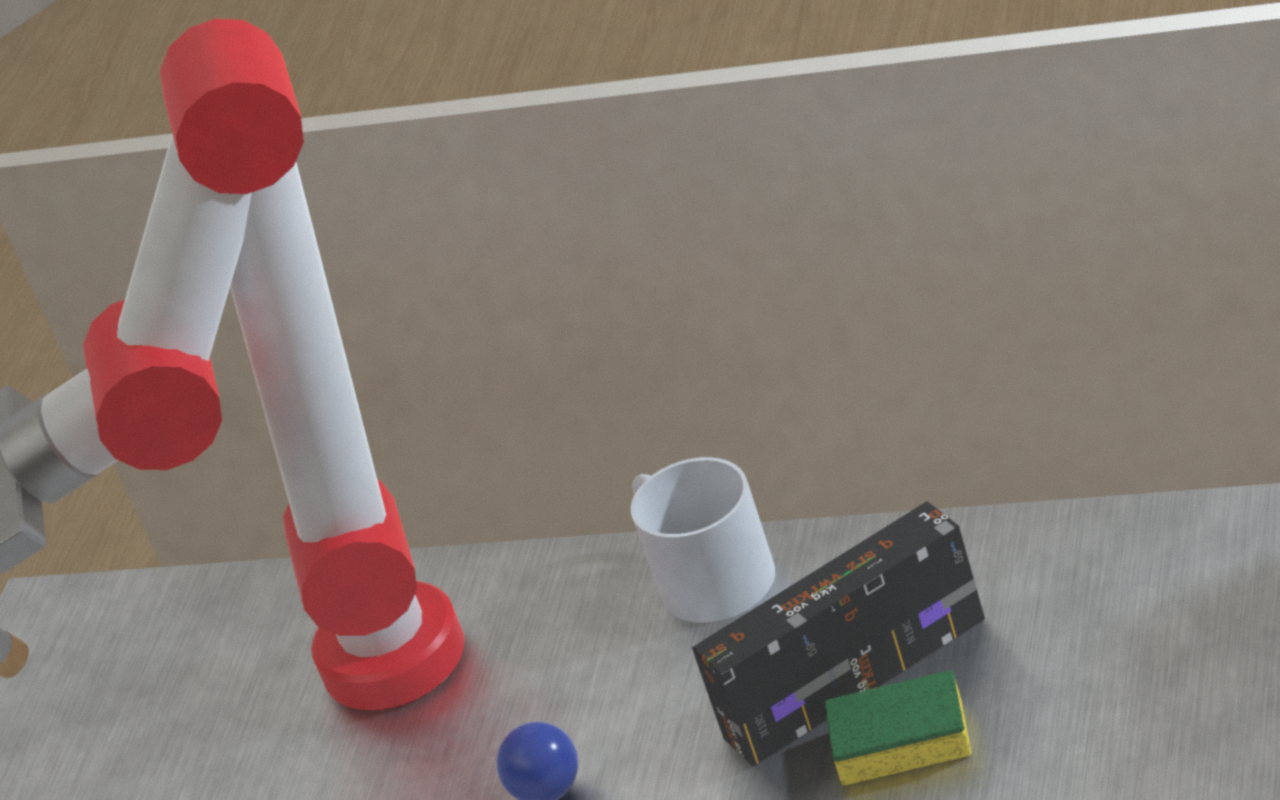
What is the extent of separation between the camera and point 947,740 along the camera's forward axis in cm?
234.2

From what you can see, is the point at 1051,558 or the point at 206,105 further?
the point at 1051,558

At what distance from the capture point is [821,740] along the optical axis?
240.4 centimetres

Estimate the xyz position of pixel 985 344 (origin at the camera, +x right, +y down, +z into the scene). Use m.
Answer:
(0.270, -0.043, 2.746)

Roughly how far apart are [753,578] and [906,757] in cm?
22.9

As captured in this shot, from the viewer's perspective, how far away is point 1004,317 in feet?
8.940

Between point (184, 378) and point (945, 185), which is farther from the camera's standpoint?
point (945, 185)

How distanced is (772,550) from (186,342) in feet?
1.616

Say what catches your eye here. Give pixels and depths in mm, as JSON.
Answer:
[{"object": "mug", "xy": [702, 539], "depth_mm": 2486}, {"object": "sponge", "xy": [897, 727], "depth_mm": 2351}]

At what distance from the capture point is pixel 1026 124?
102.54 inches

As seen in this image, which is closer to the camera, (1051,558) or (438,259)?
(1051,558)

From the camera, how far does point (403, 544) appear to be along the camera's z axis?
2505 mm

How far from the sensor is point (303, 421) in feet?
7.944

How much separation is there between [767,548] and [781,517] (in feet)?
1.192

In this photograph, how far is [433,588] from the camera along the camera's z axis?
2.591 meters

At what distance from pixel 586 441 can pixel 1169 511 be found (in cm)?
58.2

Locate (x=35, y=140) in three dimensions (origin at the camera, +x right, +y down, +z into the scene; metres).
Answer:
(-0.898, -0.385, 5.224)

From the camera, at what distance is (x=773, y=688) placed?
237.9 cm
